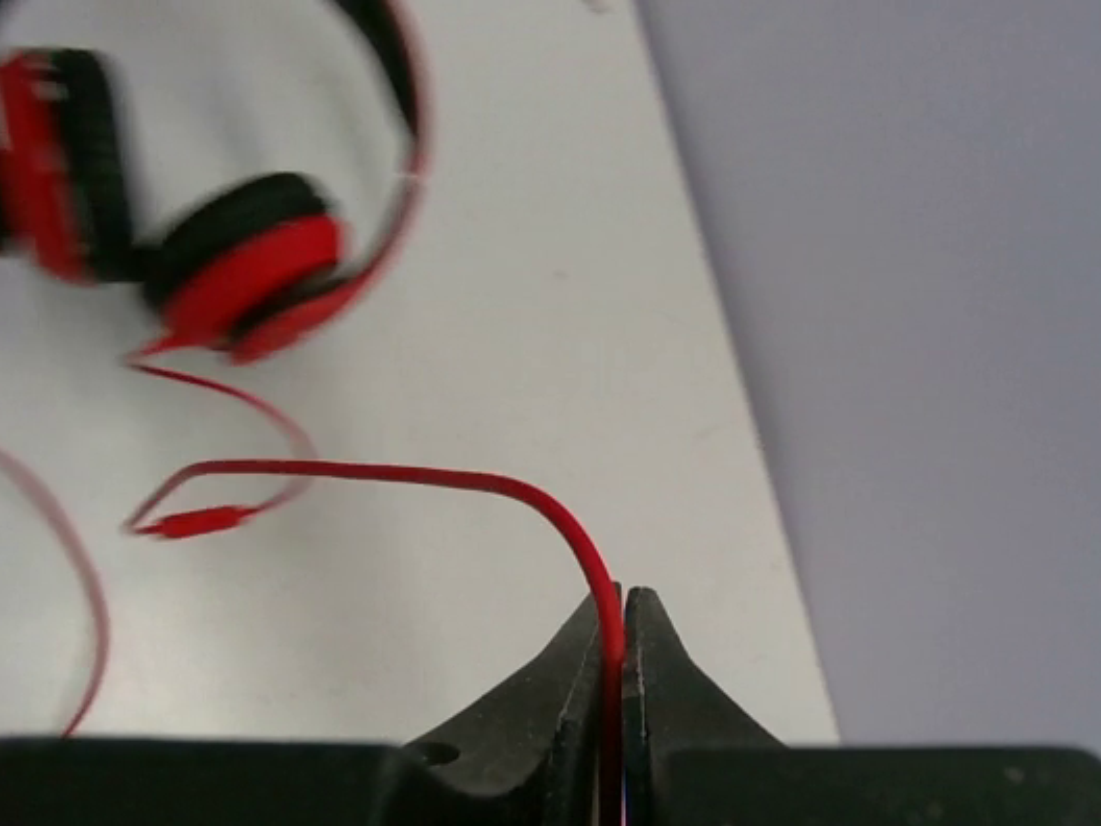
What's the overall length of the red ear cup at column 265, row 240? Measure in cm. 8.5 centimetres
